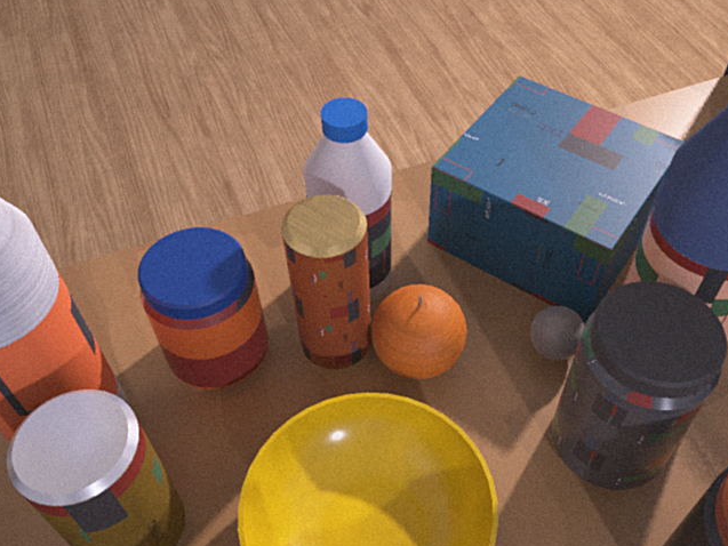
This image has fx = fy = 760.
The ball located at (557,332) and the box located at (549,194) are 10.1 centimetres apart.
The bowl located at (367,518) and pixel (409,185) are 31.0 centimetres apart.
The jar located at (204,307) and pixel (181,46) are 189.1 centimetres apart.
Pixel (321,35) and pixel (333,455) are 189.5 centimetres apart.
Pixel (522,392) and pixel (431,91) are 160.7 centimetres apart.
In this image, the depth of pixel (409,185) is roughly 68.2 centimetres.
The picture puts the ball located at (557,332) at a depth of 53.3 centimetres.
